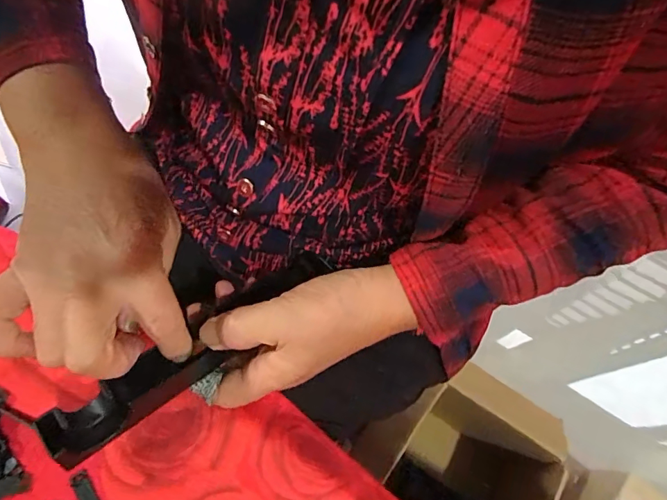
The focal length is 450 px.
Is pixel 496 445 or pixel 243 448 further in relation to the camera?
pixel 496 445

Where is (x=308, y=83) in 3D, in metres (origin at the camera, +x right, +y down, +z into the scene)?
(-0.012, -0.076, 0.208)

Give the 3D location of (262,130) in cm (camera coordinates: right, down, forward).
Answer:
(-4.3, -7.2, 26.8)

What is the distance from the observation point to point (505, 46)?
0.505ft

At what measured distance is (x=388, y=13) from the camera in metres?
0.17

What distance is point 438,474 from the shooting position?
2.466 feet

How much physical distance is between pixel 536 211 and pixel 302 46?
6.40 inches

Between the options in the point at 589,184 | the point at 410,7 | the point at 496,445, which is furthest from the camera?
the point at 496,445

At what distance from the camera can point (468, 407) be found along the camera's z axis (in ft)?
2.67

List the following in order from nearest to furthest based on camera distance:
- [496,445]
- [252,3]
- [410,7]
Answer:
[410,7]
[252,3]
[496,445]

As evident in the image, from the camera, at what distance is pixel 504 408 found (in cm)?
68.5

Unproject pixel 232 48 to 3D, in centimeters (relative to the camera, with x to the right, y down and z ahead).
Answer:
(-4.9, -9.5, 21.2)

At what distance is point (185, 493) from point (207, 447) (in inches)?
1.08

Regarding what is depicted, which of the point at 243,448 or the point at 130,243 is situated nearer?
the point at 130,243

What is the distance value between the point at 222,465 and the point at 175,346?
0.09m

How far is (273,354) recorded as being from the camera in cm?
25.6

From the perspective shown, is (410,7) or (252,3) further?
(252,3)

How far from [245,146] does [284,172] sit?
0.03m

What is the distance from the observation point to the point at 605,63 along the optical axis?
148mm

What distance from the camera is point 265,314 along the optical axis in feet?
0.83

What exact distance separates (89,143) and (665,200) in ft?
1.01

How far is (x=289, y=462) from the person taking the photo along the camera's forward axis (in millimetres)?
278

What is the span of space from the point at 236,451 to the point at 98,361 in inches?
4.58
